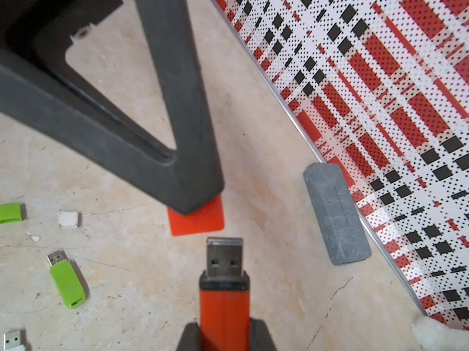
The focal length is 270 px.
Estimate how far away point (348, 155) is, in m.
0.54
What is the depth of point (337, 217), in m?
0.43
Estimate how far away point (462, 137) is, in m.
0.40
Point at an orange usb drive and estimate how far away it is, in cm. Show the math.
Pixel: (224, 282)
Opposite edges: (200, 312), (249, 312)
Apparent size = 249 − 200 = 49 px
True size ≈ 1.6 cm
Depth = focal length × true size / apparent size = 270 × 1.6 / 49 = 8.8 cm
